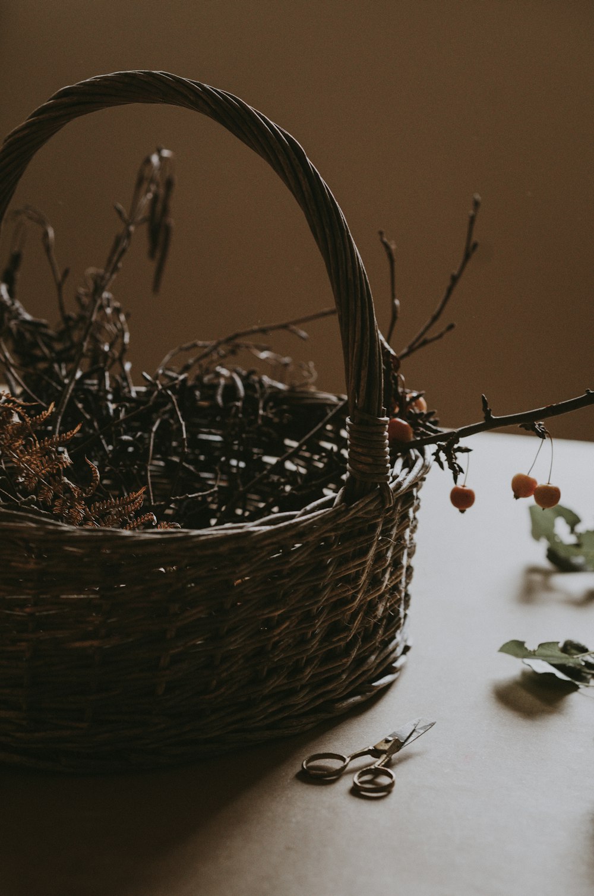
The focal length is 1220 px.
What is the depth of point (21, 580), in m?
0.722
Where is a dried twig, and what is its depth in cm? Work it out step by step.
Pixel: (449, 287)
Opposite edges: (401, 360), (479, 195)
Span in the image = sqrt((479 - 401)**2 + (360 - 195)**2) = 183 px
Physical span ~ 15.1 cm
Distance = focal length * physical span / span in the image = 1220 * 15.1 / 183 = 100.7 cm
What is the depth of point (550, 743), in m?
0.832
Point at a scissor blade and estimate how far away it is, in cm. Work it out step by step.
Pixel: (404, 735)
Opposite edges: (379, 749), (433, 721)
Span in the image = sqrt((433 - 379)**2 + (749 - 721)**2) = 61 px
Physical span ~ 4.1 cm
Distance = focal length * physical span / span in the image = 1220 * 4.1 / 61 = 82.0 cm
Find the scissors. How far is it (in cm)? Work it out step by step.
Pixel: (375, 770)
Opposite edges: (310, 776), (433, 724)
Span in the image = sqrt((433 - 310)**2 + (776 - 724)**2) = 134 px
Physical span ~ 8.6 cm
Distance = focal length * physical span / span in the image = 1220 * 8.6 / 134 = 78.3 cm
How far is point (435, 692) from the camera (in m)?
0.887
